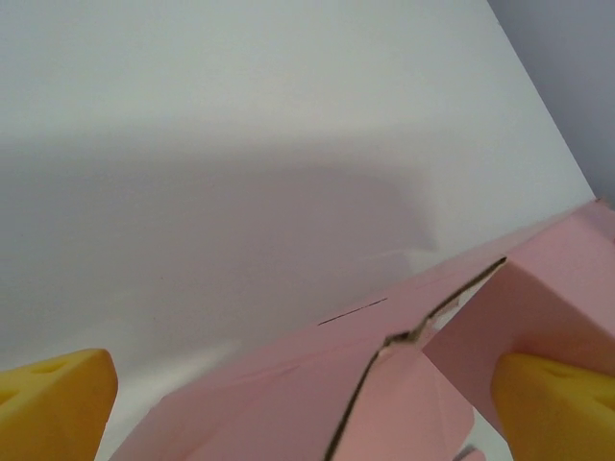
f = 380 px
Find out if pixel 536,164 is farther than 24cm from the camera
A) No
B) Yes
B
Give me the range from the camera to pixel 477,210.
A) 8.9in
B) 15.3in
B
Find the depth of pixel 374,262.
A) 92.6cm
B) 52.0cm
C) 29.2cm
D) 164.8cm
C
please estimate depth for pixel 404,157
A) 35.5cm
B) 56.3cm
A
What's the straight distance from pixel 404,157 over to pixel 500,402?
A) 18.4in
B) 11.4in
B
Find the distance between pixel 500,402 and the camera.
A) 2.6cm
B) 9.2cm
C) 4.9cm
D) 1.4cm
B
